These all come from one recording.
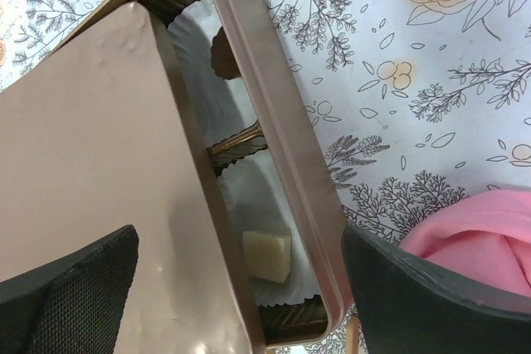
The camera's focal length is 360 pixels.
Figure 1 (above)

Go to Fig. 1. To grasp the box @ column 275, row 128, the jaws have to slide right.
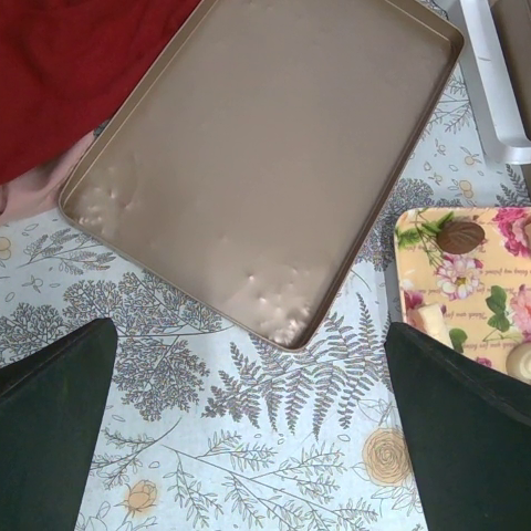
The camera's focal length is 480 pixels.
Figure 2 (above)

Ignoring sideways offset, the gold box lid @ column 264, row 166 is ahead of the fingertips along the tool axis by 217 millimetres.
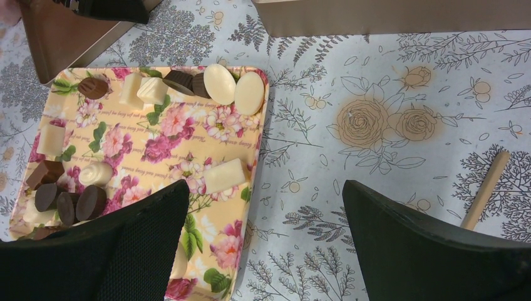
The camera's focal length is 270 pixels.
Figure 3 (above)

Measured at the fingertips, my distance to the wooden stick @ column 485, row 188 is 152 millimetres.
